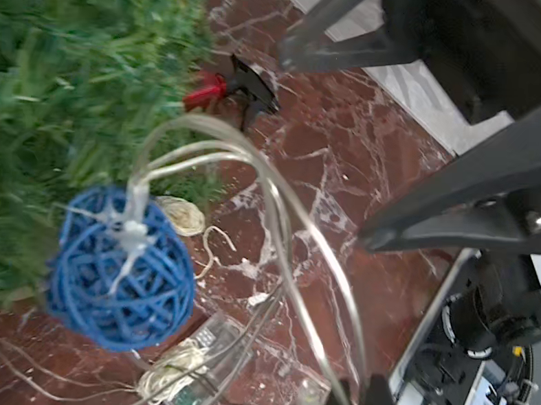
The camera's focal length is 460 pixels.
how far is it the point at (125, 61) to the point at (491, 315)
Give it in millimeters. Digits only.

415

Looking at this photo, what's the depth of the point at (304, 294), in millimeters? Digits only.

523

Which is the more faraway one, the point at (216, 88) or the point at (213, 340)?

point at (216, 88)

